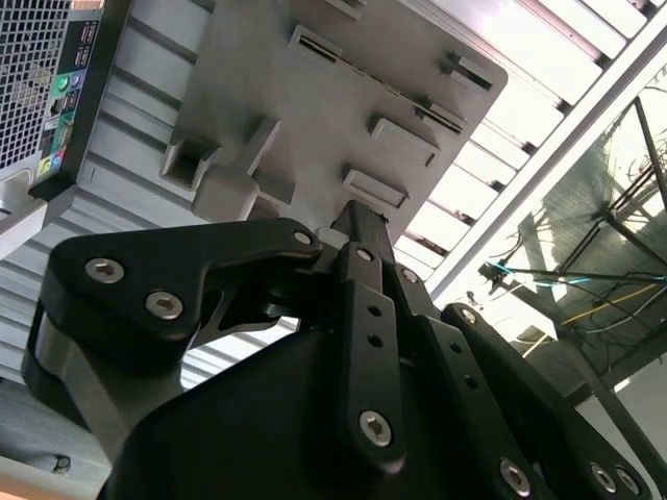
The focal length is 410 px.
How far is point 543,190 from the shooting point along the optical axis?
0.36 m

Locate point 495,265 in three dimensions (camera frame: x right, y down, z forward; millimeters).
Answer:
(536, 60, 1349)

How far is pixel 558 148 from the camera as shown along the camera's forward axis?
0.35 metres

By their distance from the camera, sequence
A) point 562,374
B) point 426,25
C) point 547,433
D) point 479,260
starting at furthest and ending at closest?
point 562,374
point 479,260
point 426,25
point 547,433

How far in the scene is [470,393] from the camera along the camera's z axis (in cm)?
8.3

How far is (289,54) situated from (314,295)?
250 millimetres

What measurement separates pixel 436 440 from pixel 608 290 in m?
1.56

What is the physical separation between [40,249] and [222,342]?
0.20 metres

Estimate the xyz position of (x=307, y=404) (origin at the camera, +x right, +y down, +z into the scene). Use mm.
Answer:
(-4, 28, 73)

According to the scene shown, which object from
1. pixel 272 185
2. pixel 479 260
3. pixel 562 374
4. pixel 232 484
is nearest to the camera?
pixel 232 484

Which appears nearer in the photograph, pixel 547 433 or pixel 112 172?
pixel 547 433

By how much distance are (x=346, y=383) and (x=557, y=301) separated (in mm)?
1533

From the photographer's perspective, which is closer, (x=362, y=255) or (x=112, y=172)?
(x=362, y=255)

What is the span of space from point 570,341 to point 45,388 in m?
1.59

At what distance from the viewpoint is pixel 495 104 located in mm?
329

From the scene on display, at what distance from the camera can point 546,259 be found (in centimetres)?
135.1

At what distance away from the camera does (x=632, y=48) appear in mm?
307

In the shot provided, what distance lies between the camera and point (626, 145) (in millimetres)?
1159

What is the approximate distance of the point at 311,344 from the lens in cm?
8.8

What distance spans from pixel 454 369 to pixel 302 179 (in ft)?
0.94

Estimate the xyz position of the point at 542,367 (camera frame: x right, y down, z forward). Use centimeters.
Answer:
(79.2, 45.3, 154.3)

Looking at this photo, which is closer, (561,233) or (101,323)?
(101,323)

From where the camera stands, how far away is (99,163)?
359 millimetres
